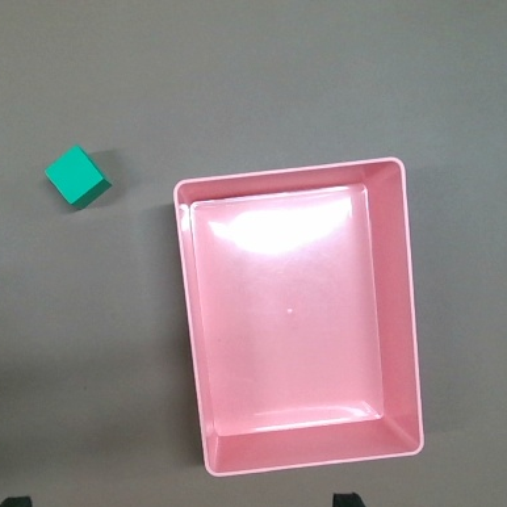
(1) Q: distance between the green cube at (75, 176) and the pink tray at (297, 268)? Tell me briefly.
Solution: Somewhere around 11.2 in.
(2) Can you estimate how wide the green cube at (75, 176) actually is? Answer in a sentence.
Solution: It's about 2.3 in across.
